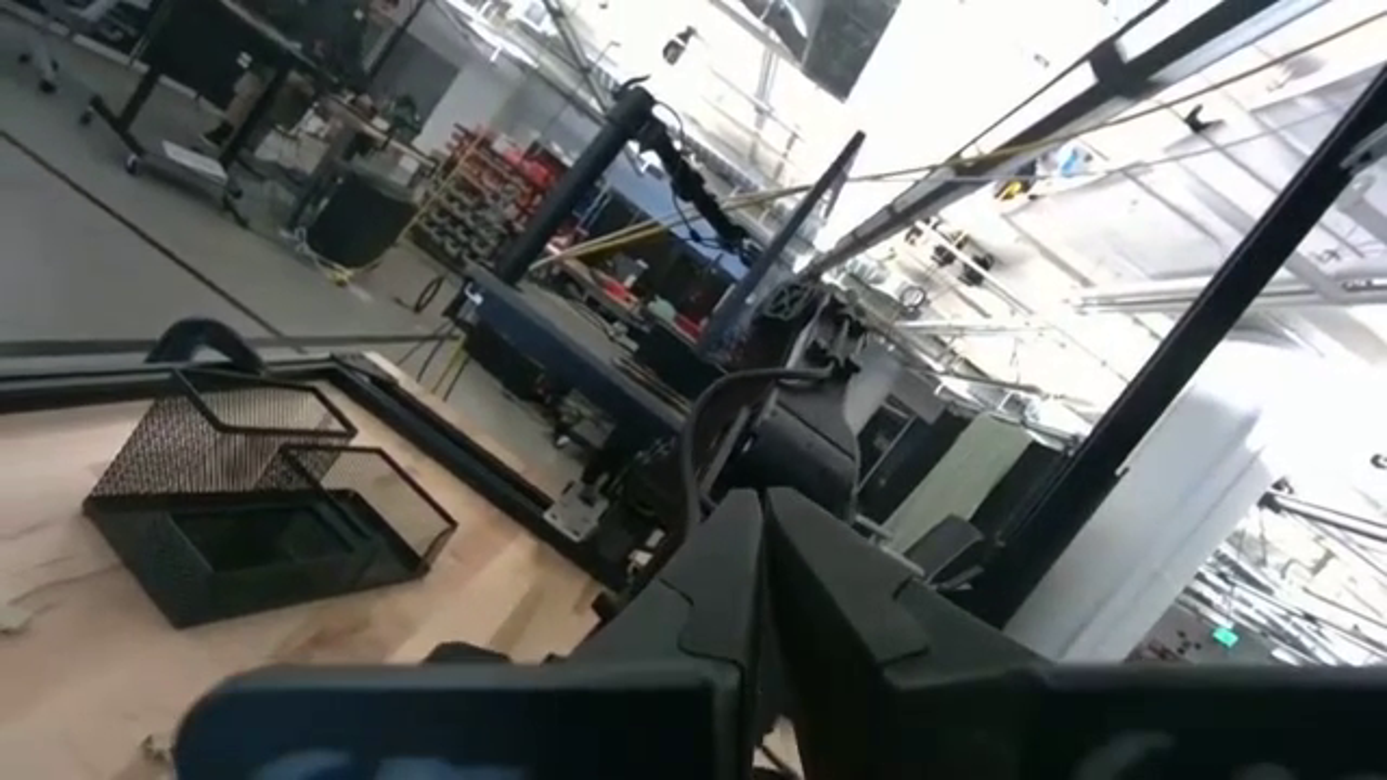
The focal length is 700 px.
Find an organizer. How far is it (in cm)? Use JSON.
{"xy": [256, 518], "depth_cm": 47.3}
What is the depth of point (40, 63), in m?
3.858
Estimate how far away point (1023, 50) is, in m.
3.116
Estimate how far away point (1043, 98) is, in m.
2.524
